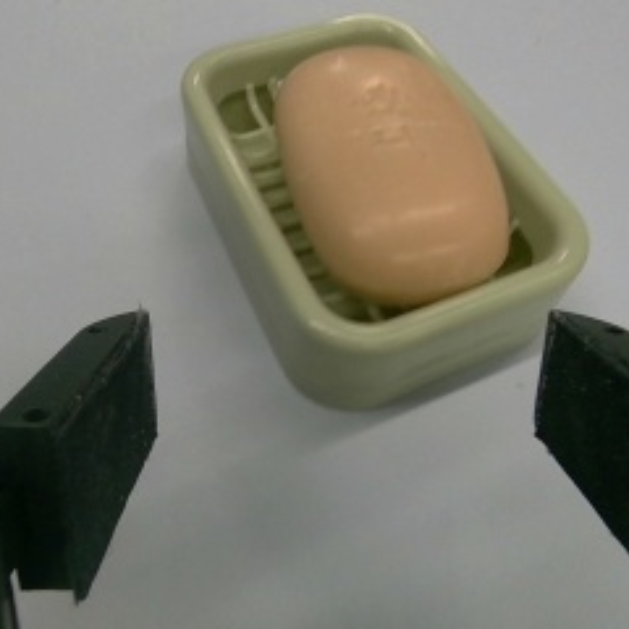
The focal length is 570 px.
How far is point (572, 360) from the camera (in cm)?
8.8
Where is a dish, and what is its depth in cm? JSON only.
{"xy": [412, 355], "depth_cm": 14.1}
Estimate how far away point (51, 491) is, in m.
0.067
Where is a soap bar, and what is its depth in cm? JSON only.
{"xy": [394, 179], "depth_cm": 14.6}
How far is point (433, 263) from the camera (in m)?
0.142
